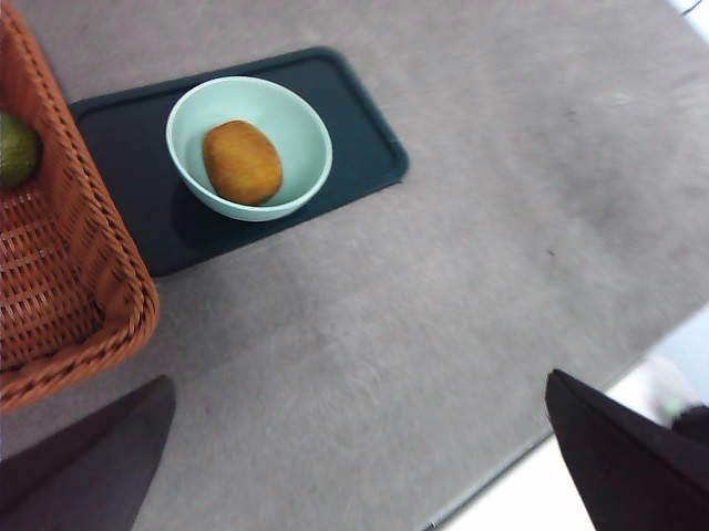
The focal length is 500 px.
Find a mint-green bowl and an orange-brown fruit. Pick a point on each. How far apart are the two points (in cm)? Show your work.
Mint-green bowl: pixel (301, 123), depth ~ 42.3 cm
Orange-brown fruit: pixel (242, 163), depth ~ 38.5 cm
Gap across the image ~ 5.8 cm
Depth gap = 42.3 - 38.5 = 3.8 cm
Straight-line distance = sqrt(gap across the image**2 + depth gap**2) = sqrt(5.8**2 + 3.8**2) = 6.9 cm
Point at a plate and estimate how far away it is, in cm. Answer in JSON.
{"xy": [360, 123], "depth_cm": 49.4}
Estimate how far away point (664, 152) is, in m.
0.623
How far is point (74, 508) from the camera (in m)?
0.087
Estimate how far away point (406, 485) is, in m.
0.374
